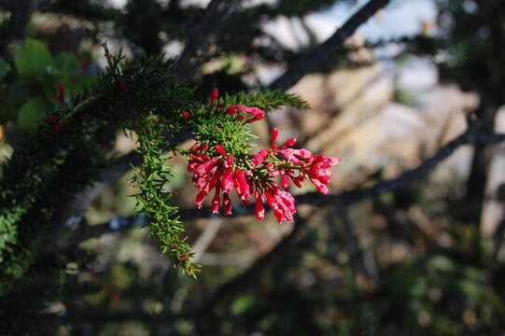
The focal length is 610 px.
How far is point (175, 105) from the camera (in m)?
0.302
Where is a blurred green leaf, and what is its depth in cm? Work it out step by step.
Location: (33, 60)
Opposite edges: (30, 78), (35, 40)
Span in the image = √((35 − 30)² + (78 − 40)²) = 38 px
True span ≈ 2.5 cm
Depth = focal length × true span ÷ span in the image = 610 × 2.5 ÷ 38 = 40.1 cm
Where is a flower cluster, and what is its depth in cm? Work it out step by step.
Location: (257, 172)
Opposite edges: (188, 168), (329, 175)
Span in the image = √((329 − 188)² + (175 − 168)²) = 141 px
True span ≈ 6.9 cm
Depth = focal length × true span ÷ span in the image = 610 × 6.9 ÷ 141 = 29.9 cm
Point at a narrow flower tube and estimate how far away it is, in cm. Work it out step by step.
Location: (259, 205)
Opposite edges: (257, 189), (260, 219)
Span in the image = √((260 − 257)² + (219 − 189)²) = 30 px
True span ≈ 1.5 cm
Depth = focal length × true span ÷ span in the image = 610 × 1.5 ÷ 30 = 30.5 cm
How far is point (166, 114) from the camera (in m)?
0.305
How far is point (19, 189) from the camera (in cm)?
35.3
